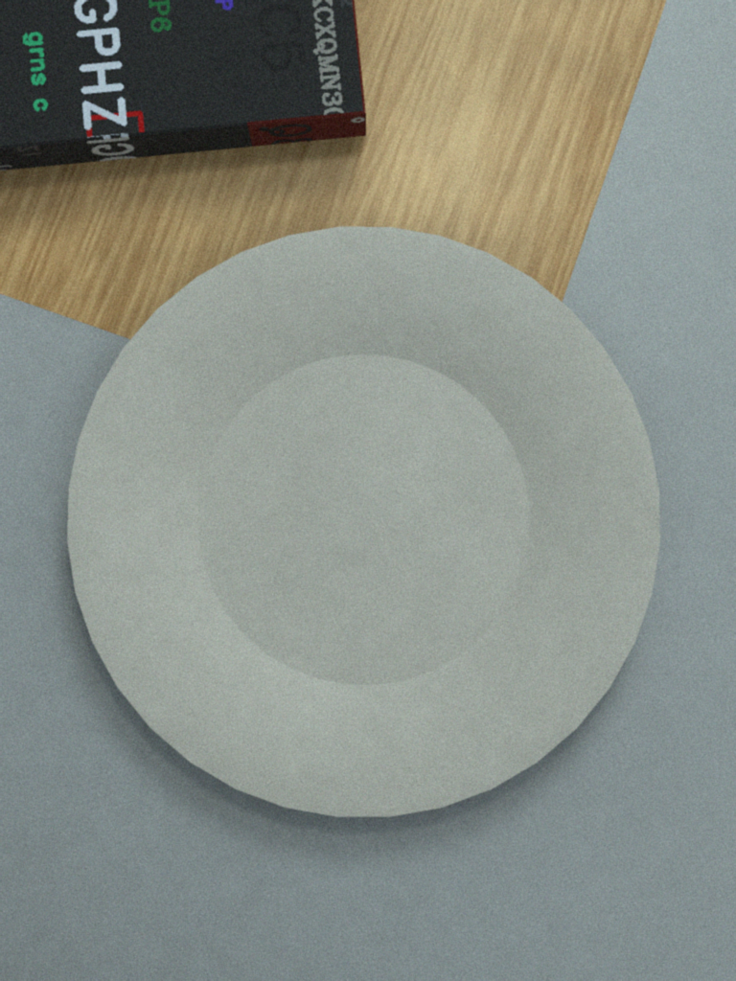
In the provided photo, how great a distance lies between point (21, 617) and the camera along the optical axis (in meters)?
0.494

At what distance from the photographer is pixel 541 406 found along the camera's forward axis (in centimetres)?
49.2

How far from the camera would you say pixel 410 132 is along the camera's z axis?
511 millimetres

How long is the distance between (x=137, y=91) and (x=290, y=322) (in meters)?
0.098

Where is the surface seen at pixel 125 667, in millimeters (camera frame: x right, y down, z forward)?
(-84, 61, 478)

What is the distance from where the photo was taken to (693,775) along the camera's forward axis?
489 millimetres

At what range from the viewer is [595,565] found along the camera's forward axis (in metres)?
0.485

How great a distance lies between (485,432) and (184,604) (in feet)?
0.405

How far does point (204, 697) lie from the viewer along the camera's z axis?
480 millimetres

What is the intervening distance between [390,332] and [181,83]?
115 mm

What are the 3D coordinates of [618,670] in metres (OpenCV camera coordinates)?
(0.087, 0.062, 0.478)

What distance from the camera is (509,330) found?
19.39 inches

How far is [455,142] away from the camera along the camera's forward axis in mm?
511

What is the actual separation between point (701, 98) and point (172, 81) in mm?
195

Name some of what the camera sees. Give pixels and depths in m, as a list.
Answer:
- plate [363, 521]: 0.493 m
